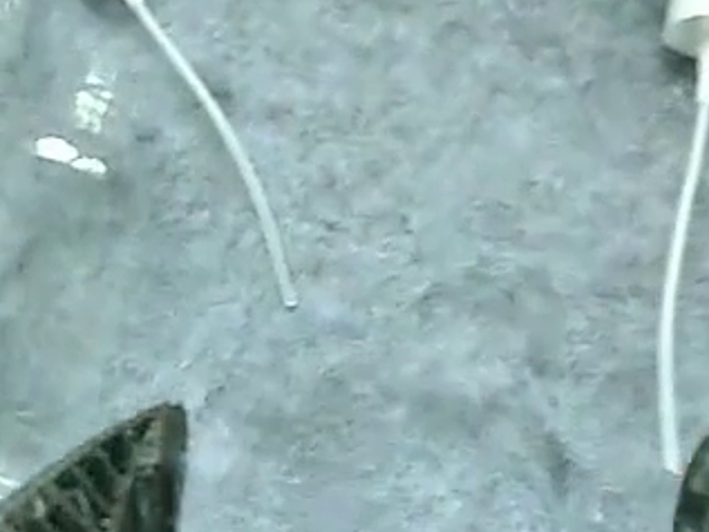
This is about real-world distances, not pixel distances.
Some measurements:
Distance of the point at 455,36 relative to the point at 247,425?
11.5 cm

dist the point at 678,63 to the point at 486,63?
4.7 cm

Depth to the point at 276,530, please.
24.5 cm

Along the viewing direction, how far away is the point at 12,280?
26.3 cm

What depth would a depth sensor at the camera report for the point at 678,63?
26.1 cm

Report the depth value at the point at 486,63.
26.5 cm

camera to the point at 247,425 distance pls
25.1 cm

